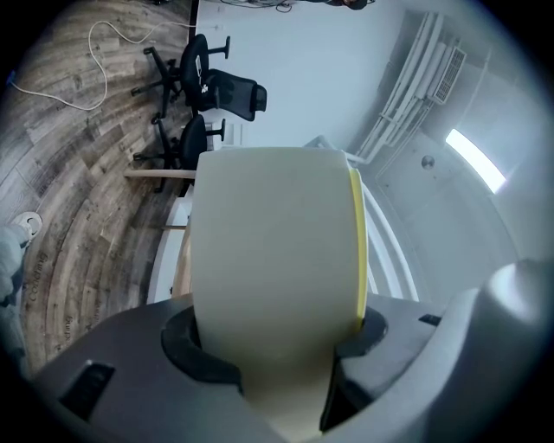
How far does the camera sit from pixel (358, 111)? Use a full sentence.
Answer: Seen from the camera, pixel (358, 111) lies at a depth of 1525 millimeters.
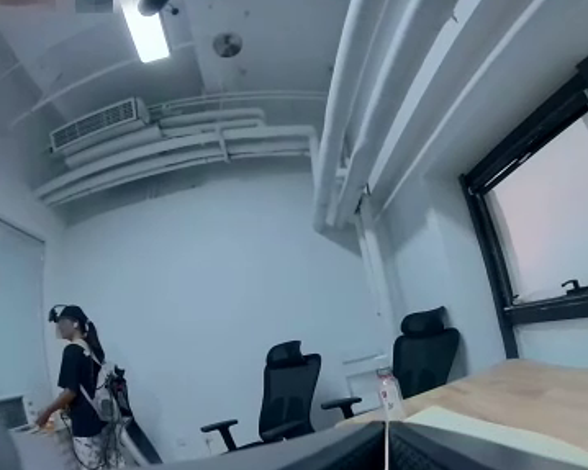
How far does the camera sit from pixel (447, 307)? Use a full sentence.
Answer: Seen from the camera, pixel (447, 307) lies at a depth of 1129 millimeters.
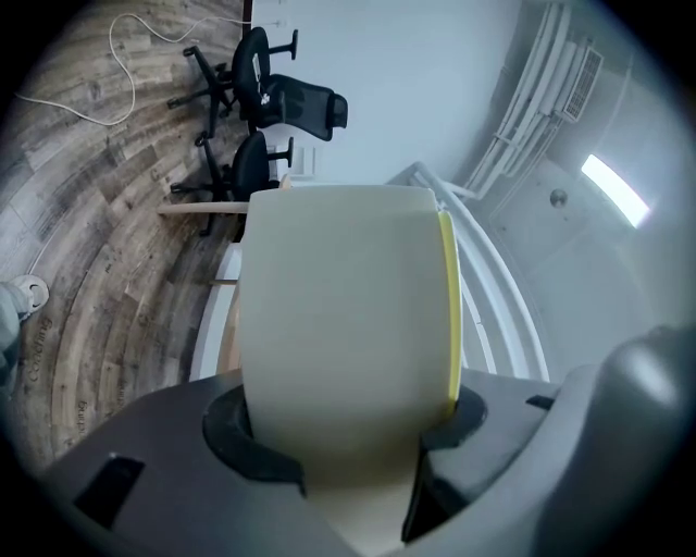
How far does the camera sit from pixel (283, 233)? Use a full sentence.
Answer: Seen from the camera, pixel (283, 233) lies at a depth of 69 millimeters.
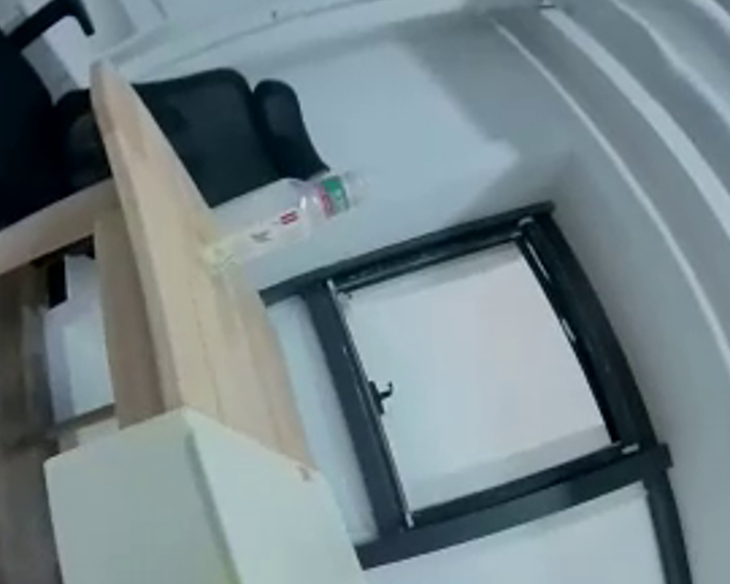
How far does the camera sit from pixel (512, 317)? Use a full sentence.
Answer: Seen from the camera, pixel (512, 317) lies at a depth of 1448 millimeters.
